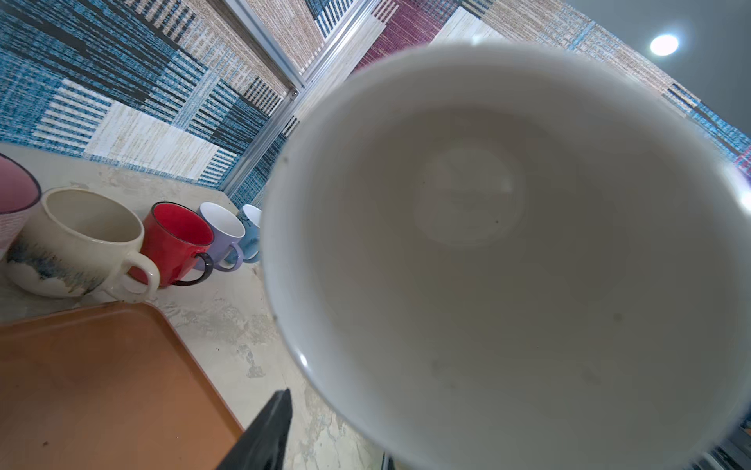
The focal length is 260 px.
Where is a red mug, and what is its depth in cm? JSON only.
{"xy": [173, 222], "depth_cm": 40.9}
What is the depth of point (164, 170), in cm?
63.8
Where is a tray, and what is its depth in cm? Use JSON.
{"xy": [110, 398], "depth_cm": 25.0}
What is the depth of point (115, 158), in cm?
53.6
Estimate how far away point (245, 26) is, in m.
0.523
